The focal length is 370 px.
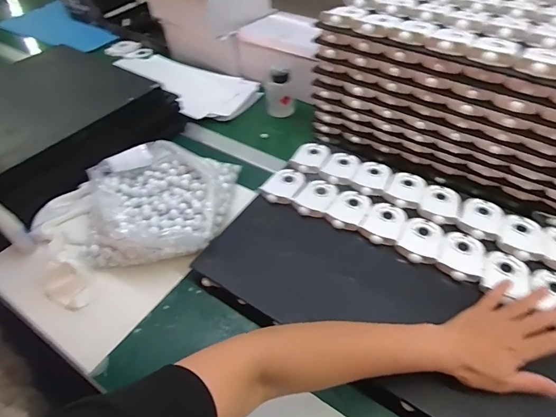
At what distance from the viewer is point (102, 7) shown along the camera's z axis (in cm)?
126.4

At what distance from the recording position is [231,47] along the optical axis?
967 millimetres

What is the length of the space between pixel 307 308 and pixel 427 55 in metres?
0.410

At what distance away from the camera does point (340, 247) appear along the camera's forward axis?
55.9cm

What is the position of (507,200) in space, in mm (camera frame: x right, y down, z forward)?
(399, -13, 636)

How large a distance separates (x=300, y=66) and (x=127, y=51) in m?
0.658

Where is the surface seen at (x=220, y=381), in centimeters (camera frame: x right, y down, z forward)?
(-4.9, 14.5, 30.8)

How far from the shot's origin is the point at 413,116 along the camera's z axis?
63.0cm

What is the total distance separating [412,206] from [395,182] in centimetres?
6.2

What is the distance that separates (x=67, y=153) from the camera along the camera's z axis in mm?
630

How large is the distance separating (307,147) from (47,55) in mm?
688

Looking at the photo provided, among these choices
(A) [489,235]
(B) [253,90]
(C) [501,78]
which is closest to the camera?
(C) [501,78]

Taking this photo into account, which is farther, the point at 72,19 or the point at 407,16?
the point at 72,19

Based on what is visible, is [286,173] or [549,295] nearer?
[549,295]

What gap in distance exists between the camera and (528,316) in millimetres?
435

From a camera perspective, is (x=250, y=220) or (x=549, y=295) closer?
(x=549, y=295)

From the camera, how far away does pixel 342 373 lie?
362 millimetres

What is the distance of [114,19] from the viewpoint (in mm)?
1302

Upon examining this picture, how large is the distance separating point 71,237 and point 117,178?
12.3 cm

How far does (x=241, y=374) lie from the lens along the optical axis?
0.318m

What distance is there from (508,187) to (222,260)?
49.7 cm

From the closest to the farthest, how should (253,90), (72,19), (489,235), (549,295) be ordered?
(549,295) → (489,235) → (253,90) → (72,19)

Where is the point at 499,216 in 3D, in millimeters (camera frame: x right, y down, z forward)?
(352, 13, 582)
